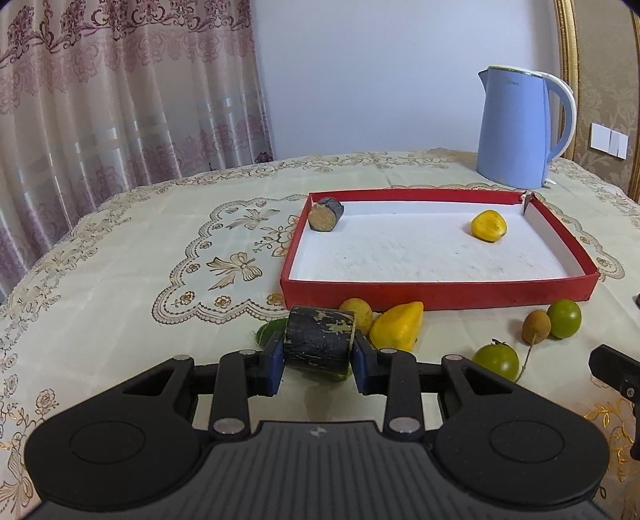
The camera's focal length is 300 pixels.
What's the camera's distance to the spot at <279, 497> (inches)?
1.6 in
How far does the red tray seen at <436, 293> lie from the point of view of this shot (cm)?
22.2 cm
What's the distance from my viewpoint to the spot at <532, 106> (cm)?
37.1 cm
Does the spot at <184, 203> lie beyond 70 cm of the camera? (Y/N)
N
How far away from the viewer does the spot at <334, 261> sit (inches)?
12.1 in
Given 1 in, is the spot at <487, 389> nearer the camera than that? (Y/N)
N
